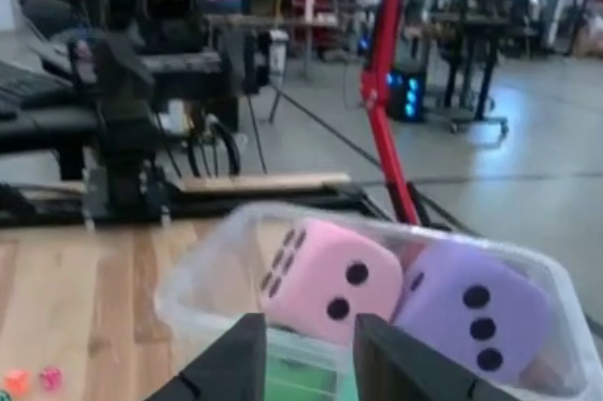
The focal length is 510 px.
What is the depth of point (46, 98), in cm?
105.2
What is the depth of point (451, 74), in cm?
456.9
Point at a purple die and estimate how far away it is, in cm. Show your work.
Location: (476, 309)
Edges: (408, 269), (538, 348)
Span in the image = √((538 - 408)² + (348 - 269)²) = 152 px
Real span ≈ 9.9 cm
Distance from the camera = focal length · real span / span in the image = 510 · 9.9 / 152 = 33.2 cm
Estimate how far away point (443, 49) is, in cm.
477.4
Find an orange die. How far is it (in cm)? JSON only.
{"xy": [14, 382], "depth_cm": 44.4}
